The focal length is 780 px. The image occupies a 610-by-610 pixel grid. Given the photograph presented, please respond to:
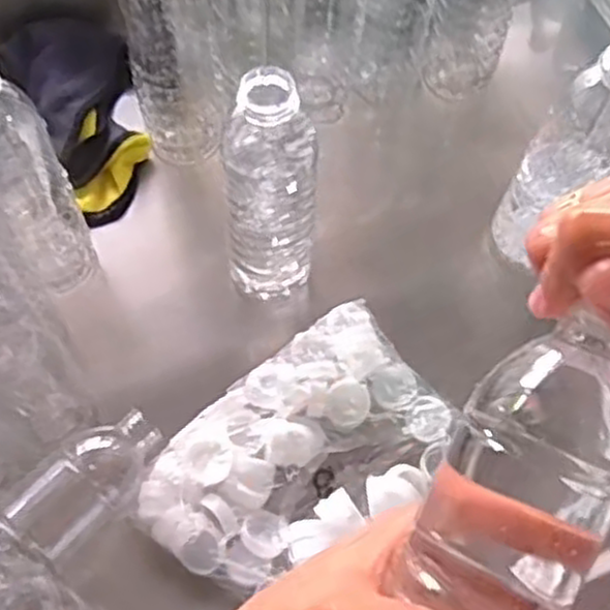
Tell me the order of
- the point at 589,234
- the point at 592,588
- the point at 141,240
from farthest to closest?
the point at 141,240 > the point at 592,588 > the point at 589,234

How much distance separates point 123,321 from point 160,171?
0.426 ft

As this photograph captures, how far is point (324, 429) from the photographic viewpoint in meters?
0.543

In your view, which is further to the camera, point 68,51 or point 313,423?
point 68,51

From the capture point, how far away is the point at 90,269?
60.4 centimetres

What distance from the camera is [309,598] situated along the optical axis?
26.9 centimetres

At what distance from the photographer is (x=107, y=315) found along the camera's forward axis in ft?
2.010

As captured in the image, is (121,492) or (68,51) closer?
(121,492)

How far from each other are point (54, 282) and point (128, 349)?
0.257ft

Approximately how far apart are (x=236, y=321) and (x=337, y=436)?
17.3cm

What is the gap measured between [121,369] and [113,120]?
213 millimetres

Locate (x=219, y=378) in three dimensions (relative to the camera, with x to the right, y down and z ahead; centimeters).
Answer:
(-7.2, 6.3, 65.9)

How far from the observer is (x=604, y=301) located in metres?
0.233

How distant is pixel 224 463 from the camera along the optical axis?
0.509 meters

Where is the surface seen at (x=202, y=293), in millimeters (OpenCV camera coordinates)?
(-87, -9, 663)

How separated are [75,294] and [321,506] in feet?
0.819

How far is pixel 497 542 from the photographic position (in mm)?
282

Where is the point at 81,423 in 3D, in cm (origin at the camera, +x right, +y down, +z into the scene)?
(-15.8, 8.4, 54.8)

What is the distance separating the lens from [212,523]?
0.498 m

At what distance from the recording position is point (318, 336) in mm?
572

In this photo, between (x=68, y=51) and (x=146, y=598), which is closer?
(x=146, y=598)

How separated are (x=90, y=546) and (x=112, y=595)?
0.117 ft

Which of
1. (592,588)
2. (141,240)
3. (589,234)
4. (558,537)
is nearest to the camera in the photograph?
(589,234)
